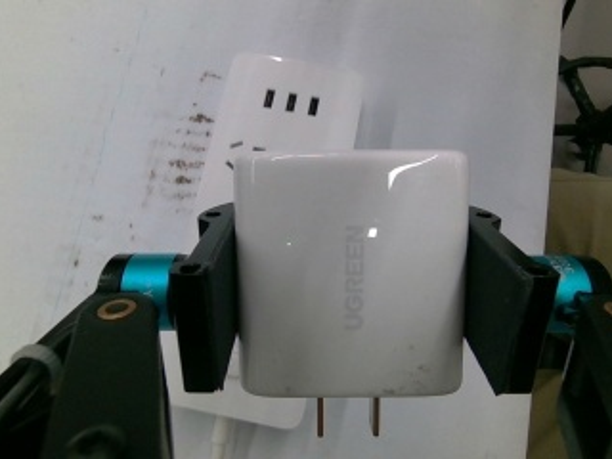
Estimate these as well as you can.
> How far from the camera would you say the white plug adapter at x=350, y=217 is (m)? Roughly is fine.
0.09m
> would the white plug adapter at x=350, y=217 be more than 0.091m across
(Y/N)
N
